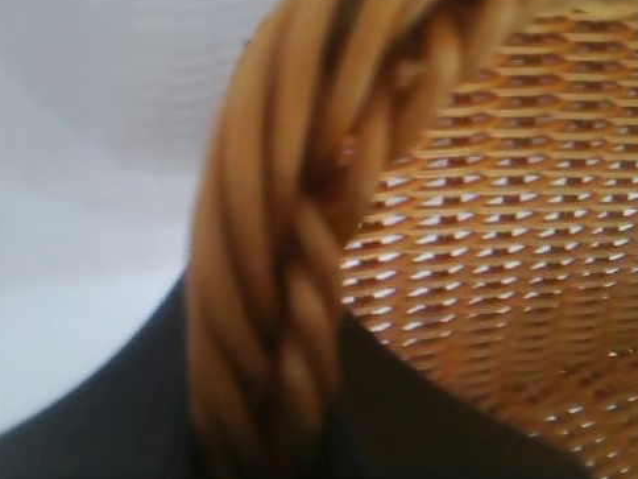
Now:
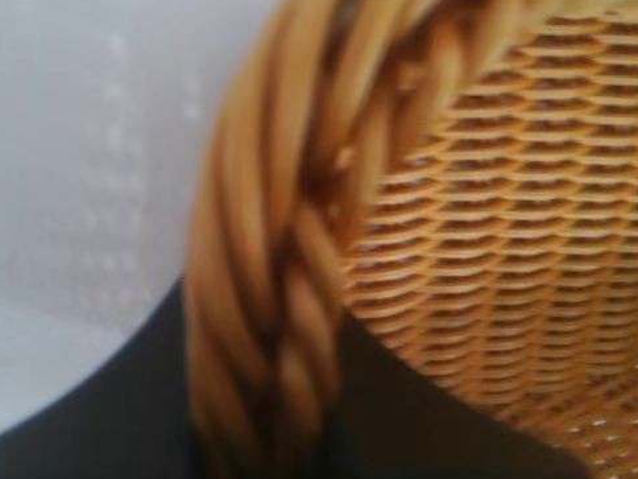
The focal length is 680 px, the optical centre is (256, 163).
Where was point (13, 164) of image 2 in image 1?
[49, 96]
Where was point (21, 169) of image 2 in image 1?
[54, 101]
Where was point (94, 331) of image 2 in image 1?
[81, 242]
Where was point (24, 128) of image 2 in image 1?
[63, 70]
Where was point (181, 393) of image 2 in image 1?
on the gripper
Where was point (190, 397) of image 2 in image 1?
on the gripper
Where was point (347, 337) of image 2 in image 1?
on the gripper
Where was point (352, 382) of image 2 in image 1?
on the gripper
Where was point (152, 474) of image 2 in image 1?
on the gripper
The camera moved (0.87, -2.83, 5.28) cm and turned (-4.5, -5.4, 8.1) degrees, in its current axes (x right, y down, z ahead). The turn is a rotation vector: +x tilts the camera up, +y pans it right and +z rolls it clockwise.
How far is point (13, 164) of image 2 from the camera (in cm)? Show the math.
Match in image 1: (49, 96)
Lens distortion: small
Corrected for the turn = (49, 96) rotated by (4.5, 5.4, -8.1) degrees = (105, 69)
Shift in y = 69 − 164 = -95 px
Pixels from centre = 69 − 163 = -94 px
Depth = (focal length × move down − pixels from centre × move ahead) ÷ shift = (680 × (-2.83) − (-94) × 5.28) ÷ (-95) = (-1924.4 − (-496.32)) ÷ (-95) = -1428.08 ÷ (-95) = 15.0 cm
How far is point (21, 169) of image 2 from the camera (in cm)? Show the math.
Match in image 1: (54, 101)
Lens distortion: small
Corrected for the turn = (54, 101) rotated by (4.5, 5.4, -8.1) degrees = (110, 73)
Shift in y = 73 − 169 = -96 px
Pixels from centre = 73 − 163 = -90 px
Depth = (focal length × move down − pixels from centre × move ahead) ÷ shift = (680 × (-2.83) − (-90) × 5.28) ÷ (-96) = (-1924.4 − (-475.2)) ÷ (-96) = -1449.2 ÷ (-96) = 15.1 cm
